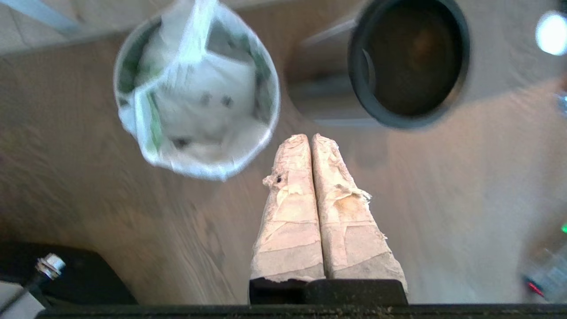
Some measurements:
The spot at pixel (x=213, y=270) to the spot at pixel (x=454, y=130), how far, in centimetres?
approximately 76.9 cm
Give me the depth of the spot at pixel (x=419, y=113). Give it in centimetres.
approximately 45.0 cm
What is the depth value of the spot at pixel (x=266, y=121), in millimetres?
approximately 425 mm
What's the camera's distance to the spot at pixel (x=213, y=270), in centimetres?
approximately 76.4 cm
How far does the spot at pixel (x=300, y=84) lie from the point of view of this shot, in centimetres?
approximately 61.2 cm
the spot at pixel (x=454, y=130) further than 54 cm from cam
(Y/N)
Y
